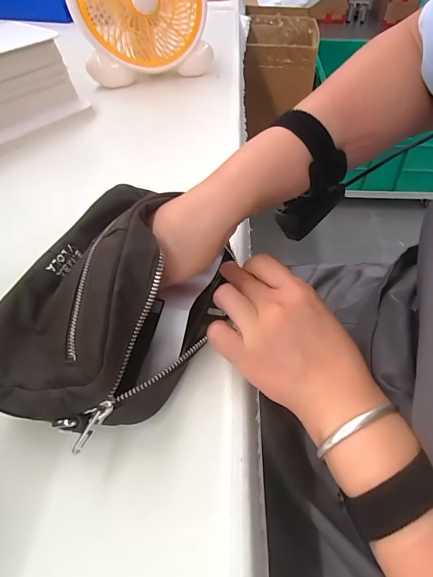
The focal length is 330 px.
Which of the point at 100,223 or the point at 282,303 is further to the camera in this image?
the point at 100,223

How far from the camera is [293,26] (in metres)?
1.220

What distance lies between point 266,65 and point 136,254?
1.166 metres

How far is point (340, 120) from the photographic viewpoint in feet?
0.754

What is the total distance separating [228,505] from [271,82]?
132.9 cm

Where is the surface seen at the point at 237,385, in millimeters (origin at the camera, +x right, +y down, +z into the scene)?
(18, 69, 255)

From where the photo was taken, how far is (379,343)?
287 mm

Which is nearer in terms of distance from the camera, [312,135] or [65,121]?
[312,135]

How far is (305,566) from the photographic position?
325mm

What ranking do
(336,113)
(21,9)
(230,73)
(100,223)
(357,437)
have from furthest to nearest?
(21,9), (230,73), (100,223), (336,113), (357,437)

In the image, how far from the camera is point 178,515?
0.721 feet

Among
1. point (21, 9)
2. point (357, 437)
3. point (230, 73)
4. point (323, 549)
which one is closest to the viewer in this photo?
point (357, 437)

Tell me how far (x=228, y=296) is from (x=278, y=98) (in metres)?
1.303

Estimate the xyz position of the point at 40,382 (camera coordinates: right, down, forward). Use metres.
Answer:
(-0.103, 0.054, 0.226)

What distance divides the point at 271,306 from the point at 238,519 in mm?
124

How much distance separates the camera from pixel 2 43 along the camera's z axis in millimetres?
891

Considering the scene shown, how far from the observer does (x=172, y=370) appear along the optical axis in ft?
0.790

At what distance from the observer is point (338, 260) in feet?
4.302

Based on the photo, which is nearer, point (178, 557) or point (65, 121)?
point (178, 557)

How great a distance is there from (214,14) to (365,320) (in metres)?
1.109

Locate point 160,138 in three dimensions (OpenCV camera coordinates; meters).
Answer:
(-0.092, -0.256, 0.546)

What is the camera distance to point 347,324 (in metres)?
0.399

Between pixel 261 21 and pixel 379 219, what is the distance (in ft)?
3.217
